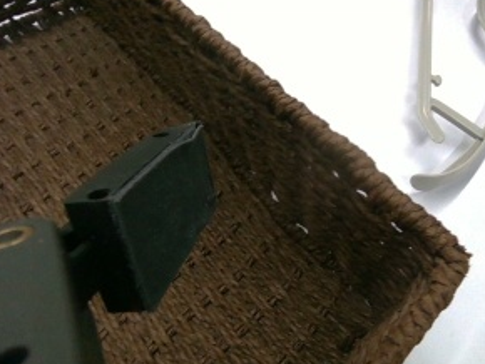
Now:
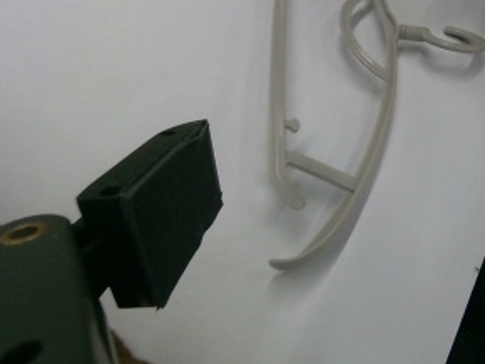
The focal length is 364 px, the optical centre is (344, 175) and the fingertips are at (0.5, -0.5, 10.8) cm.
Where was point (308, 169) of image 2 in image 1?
[447, 115]
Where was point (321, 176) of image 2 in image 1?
[457, 122]
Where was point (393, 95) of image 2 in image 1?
out of view
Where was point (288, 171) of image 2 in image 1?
[431, 113]
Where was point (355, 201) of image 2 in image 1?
[483, 146]
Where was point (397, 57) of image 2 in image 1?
out of view
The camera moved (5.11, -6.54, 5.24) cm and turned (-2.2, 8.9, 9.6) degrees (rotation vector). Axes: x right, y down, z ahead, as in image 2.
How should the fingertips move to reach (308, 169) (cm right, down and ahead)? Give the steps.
Same point in image 1: (447, 115)
Lens distortion: small
Corrected for the turn = (447, 115) rotated by (2.2, -8.9, -9.6) degrees = (377, 91)
Parallax in y = 91 - 169 = -78 px
Pixels from centre = 91 - 175 = -84 px
Depth = (focal length * move down - pixels from centre * move ahead) / parallax = (364 * (-6.54) - (-84) * 5.24) / (-78) = (-2380.56 - (-440.16)) / (-78) = -1940.4 / (-78) = 24.9 cm
Right of the camera = (x - centre x) * depth / focal length = (308 - 344) * 24.9 / 364 = -2.5 cm
Down from the camera = (y - centre y) * depth / focal length = (169 - 175) * 24.9 / 364 = -0.4 cm
From the fingertips = (right, down, depth) - fingertips = (-2.5, -0.4, 24.9) - (0.5, -0.5, 10.8) = (-3.0, 0.1, 14.1) cm
Between the fingers? no
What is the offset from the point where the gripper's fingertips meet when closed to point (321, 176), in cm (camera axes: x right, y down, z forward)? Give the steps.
Same point in image 1: (457, 122)
Lens distortion: small
Corrected for the turn = (457, 122) rotated by (2.2, -8.9, -9.6) degrees = (387, 97)
Parallax in y = 97 - 176 = -79 px
Pixels from centre = 97 - 175 = -78 px
Depth = (focal length * move down - pixels from centre * move ahead) / parallax = (364 * (-6.54) - (-78) * 5.24) / (-79) = (-2380.56 - (-408.72)) / (-79) = -1971.84 / (-79) = 25.0 cm
Right of the camera = (x - centre x) * depth / focal length = (321 - 344) * 25.0 / 364 = -1.6 cm
Down from the camera = (y - centre y) * depth / focal length = (176 - 175) * 25.0 / 364 = 0.1 cm
From the fingertips = (right, down, depth) - fingertips = (-1.6, 0.1, 25.0) - (0.5, -0.5, 10.8) = (-2.1, 0.6, 14.2) cm
Between the fingers? no
